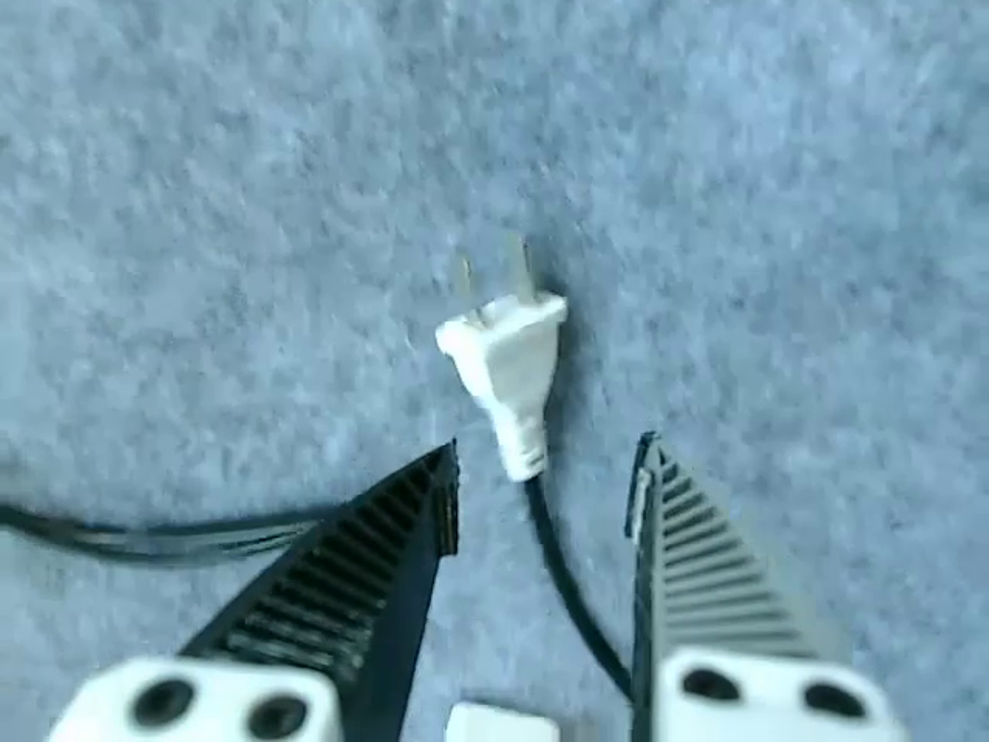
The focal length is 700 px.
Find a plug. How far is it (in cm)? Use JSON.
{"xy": [502, 340], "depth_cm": 13.5}
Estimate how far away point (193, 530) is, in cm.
17.0
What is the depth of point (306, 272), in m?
0.143
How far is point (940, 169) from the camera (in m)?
0.127
